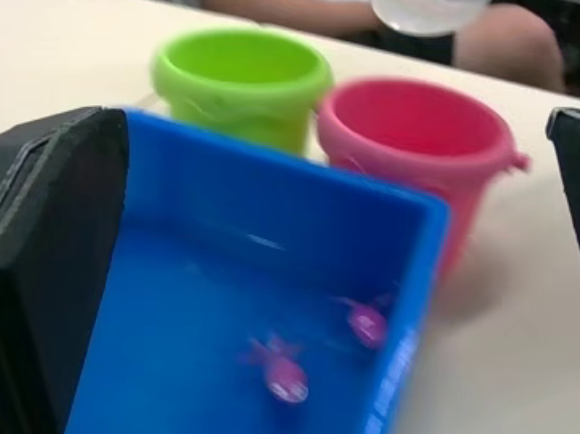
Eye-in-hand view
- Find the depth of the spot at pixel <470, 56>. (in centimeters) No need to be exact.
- 81 centimeters.
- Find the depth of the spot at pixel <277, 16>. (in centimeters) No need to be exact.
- 85 centimeters.
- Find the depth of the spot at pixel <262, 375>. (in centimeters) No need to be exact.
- 28 centimeters.
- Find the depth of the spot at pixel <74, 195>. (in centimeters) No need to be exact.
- 7 centimeters.
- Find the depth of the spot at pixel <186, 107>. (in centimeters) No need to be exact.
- 36 centimeters.
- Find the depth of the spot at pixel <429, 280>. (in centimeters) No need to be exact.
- 25 centimeters.
